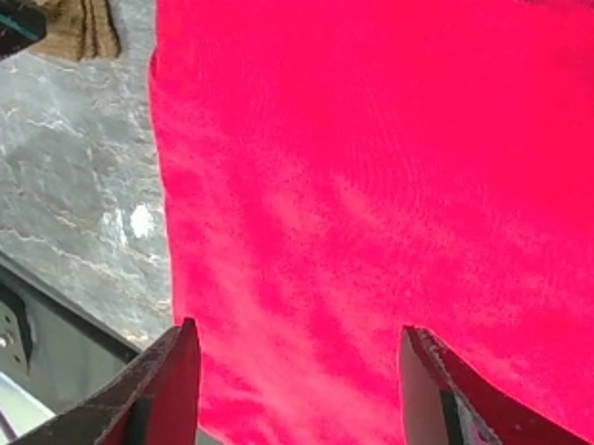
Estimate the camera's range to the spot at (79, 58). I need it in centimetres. I'd say 30.3 cm.
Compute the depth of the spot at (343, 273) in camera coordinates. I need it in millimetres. Somewhere near 242 mm.
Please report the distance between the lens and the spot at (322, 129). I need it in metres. Maybe 0.215 m.
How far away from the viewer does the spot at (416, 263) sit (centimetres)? 22.0 cm from the camera.
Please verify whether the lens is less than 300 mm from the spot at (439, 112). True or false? True.
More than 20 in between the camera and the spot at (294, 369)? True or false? False.
